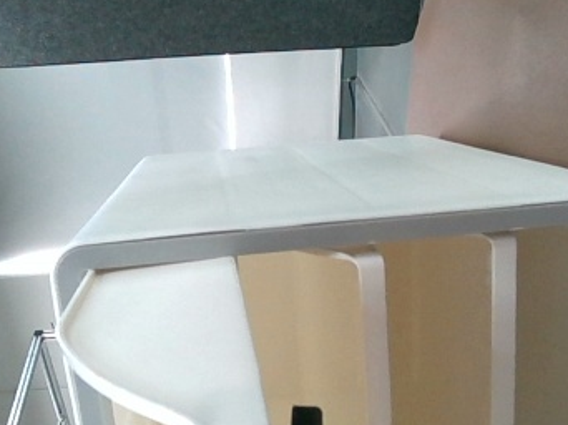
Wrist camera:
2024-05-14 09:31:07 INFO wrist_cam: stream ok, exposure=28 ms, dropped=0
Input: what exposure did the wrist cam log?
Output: 28 ms
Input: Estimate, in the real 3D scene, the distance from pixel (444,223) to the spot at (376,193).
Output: about 0.061 meters
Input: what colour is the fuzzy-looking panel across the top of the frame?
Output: It's dark grey.
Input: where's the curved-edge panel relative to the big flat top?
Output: under it, on the left
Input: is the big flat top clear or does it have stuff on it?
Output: It's clear, with nothing sitting on it.
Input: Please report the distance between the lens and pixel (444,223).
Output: about 0.292 meters
